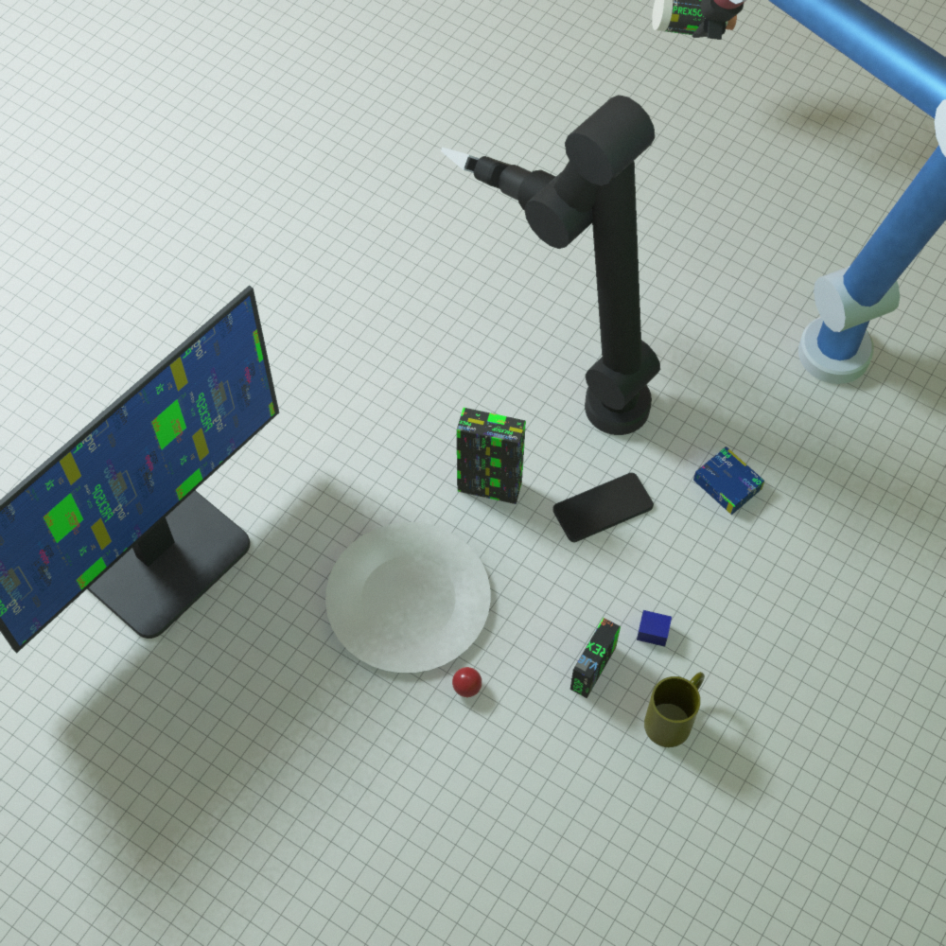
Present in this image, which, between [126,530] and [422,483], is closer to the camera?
[126,530]

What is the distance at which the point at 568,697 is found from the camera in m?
2.19

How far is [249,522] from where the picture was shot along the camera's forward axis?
2320 millimetres

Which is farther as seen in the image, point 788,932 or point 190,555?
point 190,555

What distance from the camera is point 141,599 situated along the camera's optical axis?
7.374ft

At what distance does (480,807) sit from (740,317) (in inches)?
36.36

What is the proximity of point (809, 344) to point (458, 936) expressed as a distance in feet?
3.51

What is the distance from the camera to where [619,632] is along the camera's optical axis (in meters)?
2.17

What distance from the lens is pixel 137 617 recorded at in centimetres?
223.4

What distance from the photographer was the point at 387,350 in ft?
8.11

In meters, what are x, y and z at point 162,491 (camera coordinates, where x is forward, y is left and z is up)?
(2.146, 0.436, -0.026)

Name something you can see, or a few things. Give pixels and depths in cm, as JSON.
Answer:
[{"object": "monitor", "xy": [139, 487], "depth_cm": 208.9}, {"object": "block", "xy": [654, 628], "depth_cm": 220.2}]

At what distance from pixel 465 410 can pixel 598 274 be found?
0.27m

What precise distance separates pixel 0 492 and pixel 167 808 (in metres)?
0.58

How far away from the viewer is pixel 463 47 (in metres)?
2.79

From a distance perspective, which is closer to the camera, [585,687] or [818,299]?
[585,687]

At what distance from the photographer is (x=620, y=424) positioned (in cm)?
236.7

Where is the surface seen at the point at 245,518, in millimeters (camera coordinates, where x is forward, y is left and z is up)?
(2323, 346, -70)
